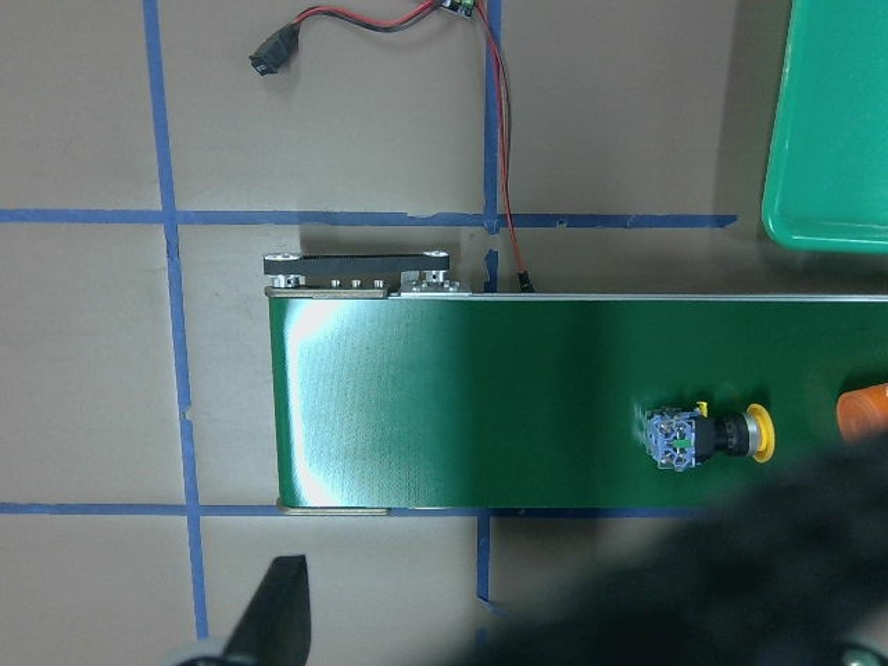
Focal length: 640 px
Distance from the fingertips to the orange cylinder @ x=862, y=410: 380 mm.
